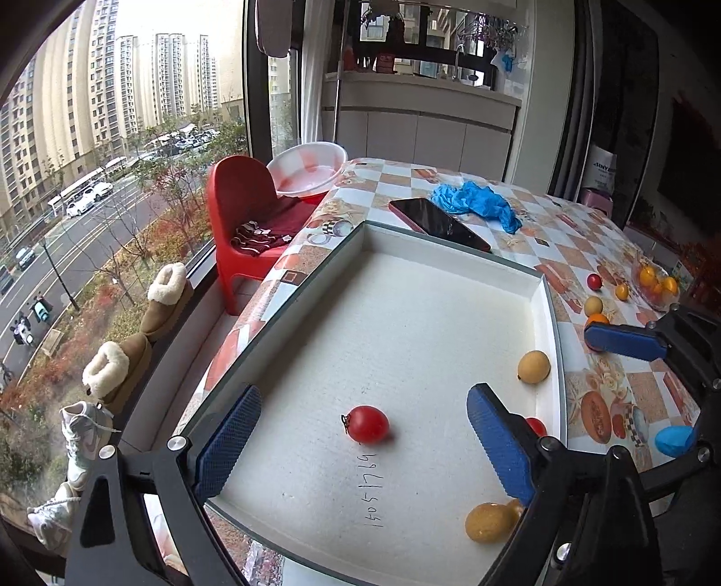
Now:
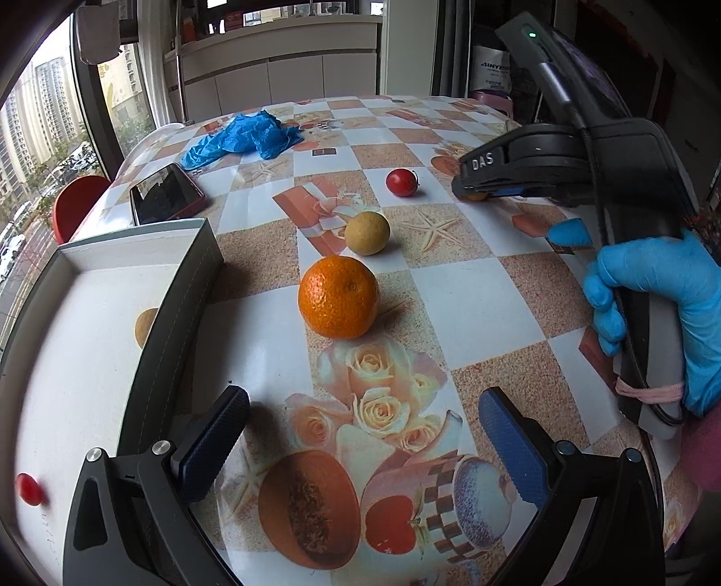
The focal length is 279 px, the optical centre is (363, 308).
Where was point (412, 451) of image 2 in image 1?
[620, 398]
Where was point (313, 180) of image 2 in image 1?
[549, 263]
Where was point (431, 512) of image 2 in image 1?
[627, 423]
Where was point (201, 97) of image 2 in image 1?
[351, 126]
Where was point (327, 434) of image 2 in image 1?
[597, 386]
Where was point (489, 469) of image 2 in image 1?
[640, 412]
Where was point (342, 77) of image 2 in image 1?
[479, 150]
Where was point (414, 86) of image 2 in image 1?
[537, 174]
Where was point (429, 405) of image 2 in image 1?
[622, 383]
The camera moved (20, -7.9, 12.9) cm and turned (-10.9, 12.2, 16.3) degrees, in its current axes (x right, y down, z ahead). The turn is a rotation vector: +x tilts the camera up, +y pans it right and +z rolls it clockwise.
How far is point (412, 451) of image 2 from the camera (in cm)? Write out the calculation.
Match in image 1: (620, 398)
Lens distortion: too large to triangulate
Depth by eye ≈ 10.4 cm
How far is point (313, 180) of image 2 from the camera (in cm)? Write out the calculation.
Match in image 1: (549, 263)
Lens distortion: too large to triangulate
Depth by eye ≈ 22.5 cm
